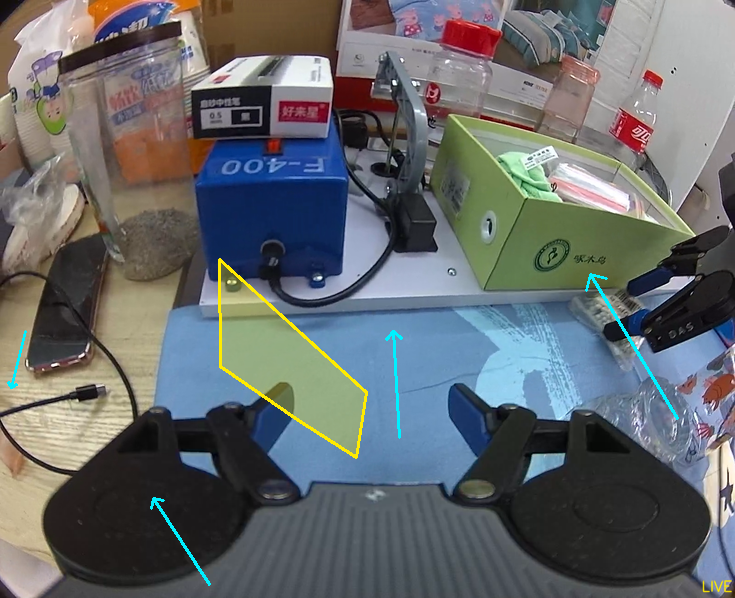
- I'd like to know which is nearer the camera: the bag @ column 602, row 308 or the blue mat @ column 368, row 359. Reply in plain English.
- The blue mat, I think.
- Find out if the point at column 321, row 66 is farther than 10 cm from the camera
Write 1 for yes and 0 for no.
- 1
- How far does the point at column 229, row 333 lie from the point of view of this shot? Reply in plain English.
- I'd say 21.8 cm.
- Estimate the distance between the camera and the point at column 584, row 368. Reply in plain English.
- Somewhere near 24.7 cm.
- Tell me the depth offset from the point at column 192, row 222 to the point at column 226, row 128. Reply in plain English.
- Approximately -5.3 cm.
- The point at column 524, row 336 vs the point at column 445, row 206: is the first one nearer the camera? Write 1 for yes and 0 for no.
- 1
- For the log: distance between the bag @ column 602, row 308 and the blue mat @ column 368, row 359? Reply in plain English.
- It comes to 21.4 cm.
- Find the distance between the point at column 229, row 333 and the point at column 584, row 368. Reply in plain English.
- roughly 27.7 cm
